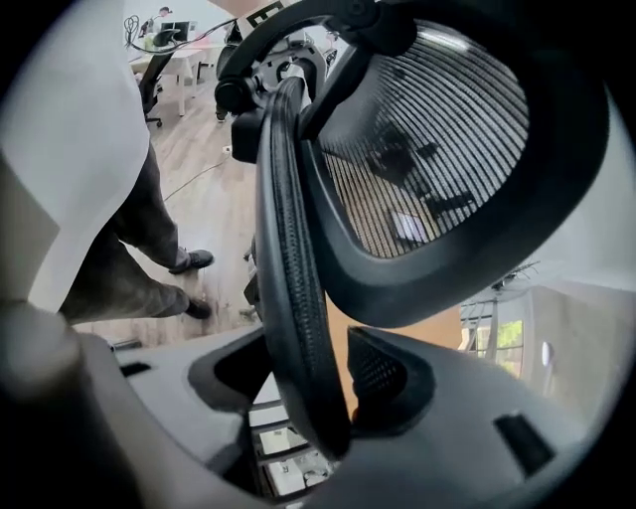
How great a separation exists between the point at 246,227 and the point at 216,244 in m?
0.269

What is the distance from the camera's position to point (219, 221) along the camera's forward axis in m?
1.024

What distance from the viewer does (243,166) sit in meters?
1.284

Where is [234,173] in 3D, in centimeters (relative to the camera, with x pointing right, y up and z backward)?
(-71.6, 74.8, -120.7)

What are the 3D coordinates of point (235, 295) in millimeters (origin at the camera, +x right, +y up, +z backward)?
(-509, -280, -922)

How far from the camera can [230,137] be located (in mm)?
1320

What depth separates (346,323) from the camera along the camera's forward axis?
33.8 centimetres

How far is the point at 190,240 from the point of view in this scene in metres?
0.883

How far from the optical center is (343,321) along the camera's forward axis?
0.340 meters

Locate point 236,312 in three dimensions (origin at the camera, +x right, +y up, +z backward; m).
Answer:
(-0.492, -0.385, -0.888)

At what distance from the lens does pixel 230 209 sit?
109.5 cm

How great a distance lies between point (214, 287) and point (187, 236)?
42.2 cm

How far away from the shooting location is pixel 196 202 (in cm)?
97.2

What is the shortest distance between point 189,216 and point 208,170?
0.501 meters

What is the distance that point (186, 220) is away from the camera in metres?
0.903
